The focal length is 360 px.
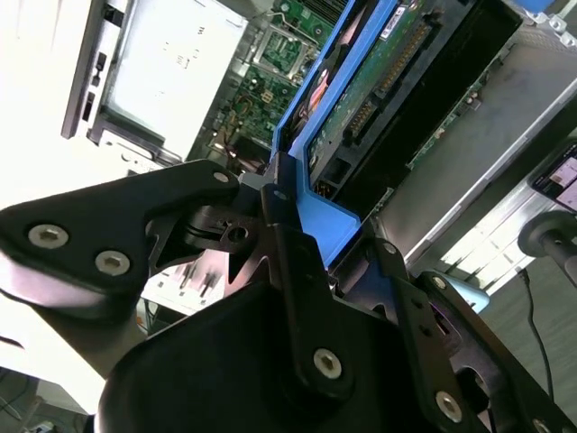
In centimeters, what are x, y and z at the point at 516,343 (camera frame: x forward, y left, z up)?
(184.8, -119.7, -67.4)

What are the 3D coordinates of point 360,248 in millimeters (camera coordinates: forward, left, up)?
(130, -26, -12)

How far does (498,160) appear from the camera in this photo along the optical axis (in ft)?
0.99

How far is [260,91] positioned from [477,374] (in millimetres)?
387

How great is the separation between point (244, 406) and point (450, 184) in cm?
35.0

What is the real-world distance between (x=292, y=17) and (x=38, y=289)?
395mm

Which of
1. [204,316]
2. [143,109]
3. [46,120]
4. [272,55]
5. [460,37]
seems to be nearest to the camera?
[204,316]

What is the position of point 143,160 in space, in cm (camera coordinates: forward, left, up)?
(30.8, 12.4, 4.7)

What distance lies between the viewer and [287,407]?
0.06 meters

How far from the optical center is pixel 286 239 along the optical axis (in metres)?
0.09

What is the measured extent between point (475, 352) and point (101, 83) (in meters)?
0.30

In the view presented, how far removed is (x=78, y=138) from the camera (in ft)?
0.99

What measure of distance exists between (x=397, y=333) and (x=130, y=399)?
0.06m

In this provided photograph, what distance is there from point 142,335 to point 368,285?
0.07 meters

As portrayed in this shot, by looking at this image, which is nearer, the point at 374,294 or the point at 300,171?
the point at 374,294

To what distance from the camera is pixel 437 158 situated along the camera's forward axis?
0.42 m

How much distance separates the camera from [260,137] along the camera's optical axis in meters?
0.46

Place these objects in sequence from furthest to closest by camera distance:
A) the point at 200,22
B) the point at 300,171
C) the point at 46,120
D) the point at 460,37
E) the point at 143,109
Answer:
the point at 46,120 > the point at 143,109 > the point at 200,22 > the point at 300,171 > the point at 460,37

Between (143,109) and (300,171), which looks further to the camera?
(143,109)

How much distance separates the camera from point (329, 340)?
0.07 metres

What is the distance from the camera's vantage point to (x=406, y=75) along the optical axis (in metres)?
0.11

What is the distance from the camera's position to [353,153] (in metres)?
0.13

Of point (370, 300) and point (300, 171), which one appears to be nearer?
point (370, 300)
